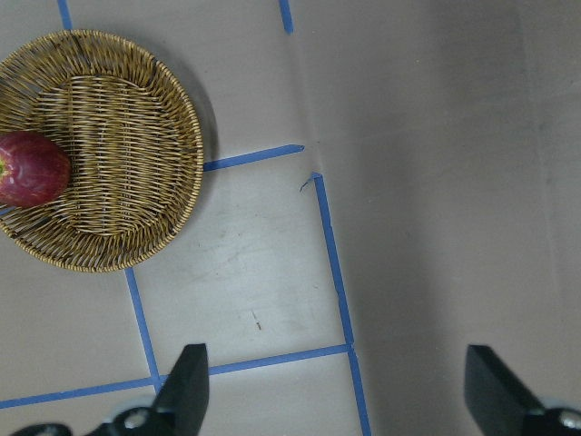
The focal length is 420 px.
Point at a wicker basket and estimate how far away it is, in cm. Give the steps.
Position in the image: (85, 88)
Opposite edges: (101, 32), (101, 271)
Size in pixels = 271 - 32 = 239 px
Actual size: about 24.1 cm
Depth = focal length * actual size / size in pixels = 420 * 24.1 / 239 = 42.4 cm
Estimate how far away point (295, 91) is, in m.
0.451
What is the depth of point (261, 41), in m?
0.445
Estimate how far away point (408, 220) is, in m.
0.463
